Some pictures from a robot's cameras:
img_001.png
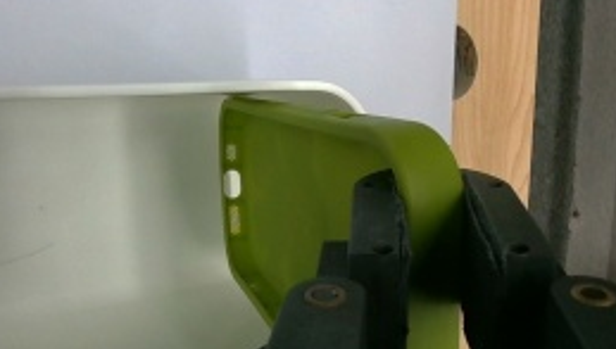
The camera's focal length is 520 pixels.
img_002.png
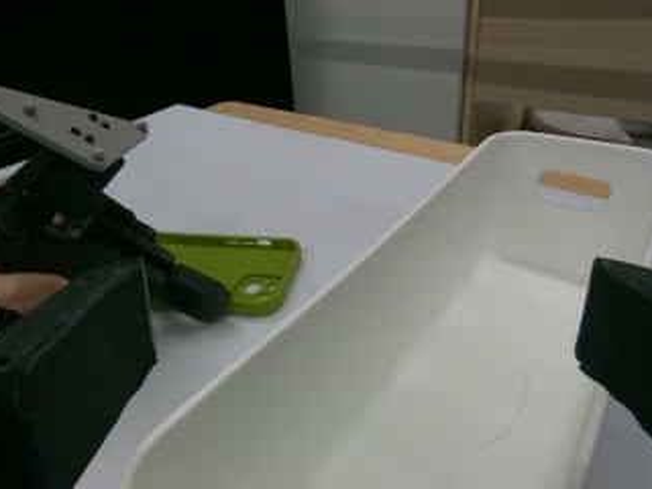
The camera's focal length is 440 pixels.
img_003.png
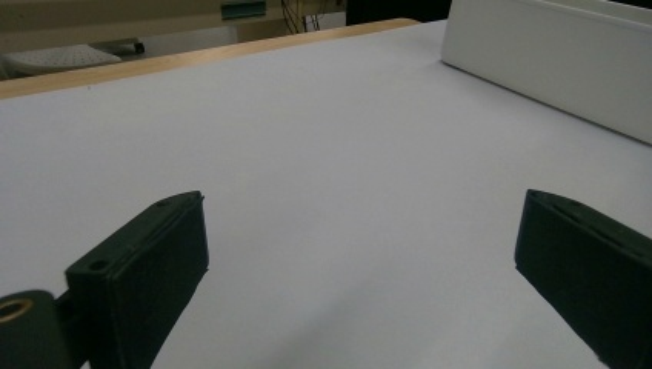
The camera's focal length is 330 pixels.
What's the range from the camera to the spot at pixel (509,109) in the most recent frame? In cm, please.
Approx. 35.4 cm.
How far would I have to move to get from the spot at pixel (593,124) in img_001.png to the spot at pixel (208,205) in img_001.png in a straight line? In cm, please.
Approx. 136.3 cm.
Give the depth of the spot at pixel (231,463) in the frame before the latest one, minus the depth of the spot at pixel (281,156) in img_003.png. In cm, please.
-10.6 cm.
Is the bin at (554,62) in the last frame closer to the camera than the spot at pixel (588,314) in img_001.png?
No.
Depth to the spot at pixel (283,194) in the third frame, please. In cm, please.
Approx. 22.3 cm.
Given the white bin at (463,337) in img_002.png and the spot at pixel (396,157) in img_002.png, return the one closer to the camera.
The white bin at (463,337) in img_002.png.
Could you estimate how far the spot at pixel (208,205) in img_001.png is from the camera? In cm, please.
Approx. 25.0 cm.
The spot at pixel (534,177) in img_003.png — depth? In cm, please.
Approx. 26.4 cm.
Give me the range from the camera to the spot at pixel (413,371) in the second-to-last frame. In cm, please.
Approx. 24.5 cm.
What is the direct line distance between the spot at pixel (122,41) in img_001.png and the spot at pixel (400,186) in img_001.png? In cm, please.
Approx. 17.5 cm.
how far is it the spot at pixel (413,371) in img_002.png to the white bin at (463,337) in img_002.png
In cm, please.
Approx. 4.1 cm.
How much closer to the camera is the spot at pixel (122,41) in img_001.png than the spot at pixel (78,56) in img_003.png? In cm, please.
127.6 cm.
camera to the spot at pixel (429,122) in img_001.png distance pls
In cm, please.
Approx. 30.1 cm.
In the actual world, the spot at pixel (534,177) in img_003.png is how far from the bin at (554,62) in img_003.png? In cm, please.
Approx. 16.2 cm.
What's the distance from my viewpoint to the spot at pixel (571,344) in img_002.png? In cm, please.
Approx. 25.1 cm.
